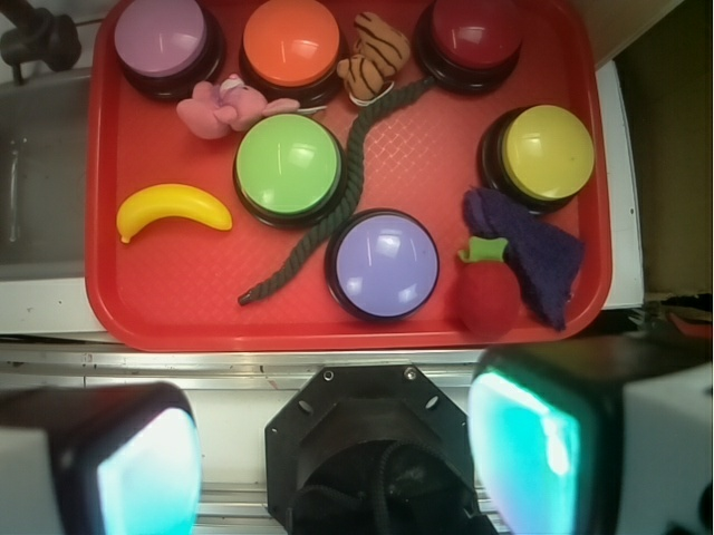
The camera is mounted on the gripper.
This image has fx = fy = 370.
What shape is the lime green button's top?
Round and domed
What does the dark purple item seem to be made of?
Soft, fuzzy fabric
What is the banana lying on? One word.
Tray
What's the depth of the spot at pixel (373, 127) in this frame, in cm? No need to be exact.
roughly 28 cm
